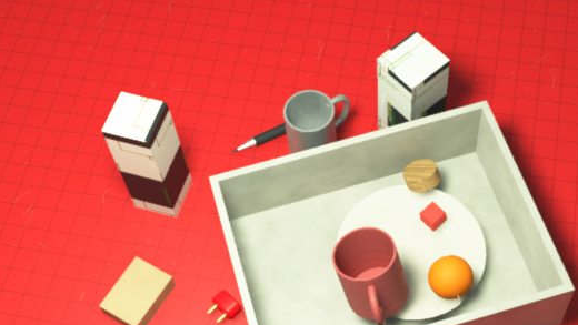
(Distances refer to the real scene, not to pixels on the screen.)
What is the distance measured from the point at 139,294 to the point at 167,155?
0.642 feet

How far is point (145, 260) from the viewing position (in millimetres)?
1442

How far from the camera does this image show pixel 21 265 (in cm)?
145.3

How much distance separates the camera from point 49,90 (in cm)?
161.3

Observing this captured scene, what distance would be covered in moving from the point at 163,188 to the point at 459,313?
442 mm

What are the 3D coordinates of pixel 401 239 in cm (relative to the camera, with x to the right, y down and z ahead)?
(16.0, 10.9, 141.8)

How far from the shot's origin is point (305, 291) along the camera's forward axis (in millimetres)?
1393

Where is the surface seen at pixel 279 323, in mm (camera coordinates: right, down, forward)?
(-13, 221, 1372)

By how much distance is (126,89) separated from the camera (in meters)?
1.602

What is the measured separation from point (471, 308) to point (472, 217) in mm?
130

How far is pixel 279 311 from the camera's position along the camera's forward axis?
4.531ft

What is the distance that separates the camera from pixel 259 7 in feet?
5.469

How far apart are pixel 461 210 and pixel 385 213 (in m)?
0.109

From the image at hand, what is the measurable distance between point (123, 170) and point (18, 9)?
47.8cm

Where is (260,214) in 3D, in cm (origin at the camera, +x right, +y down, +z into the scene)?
(-4.1, 7.6, 146.1)

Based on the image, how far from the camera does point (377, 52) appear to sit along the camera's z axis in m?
1.599

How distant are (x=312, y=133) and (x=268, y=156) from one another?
126 millimetres

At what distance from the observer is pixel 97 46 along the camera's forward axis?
1.652 metres
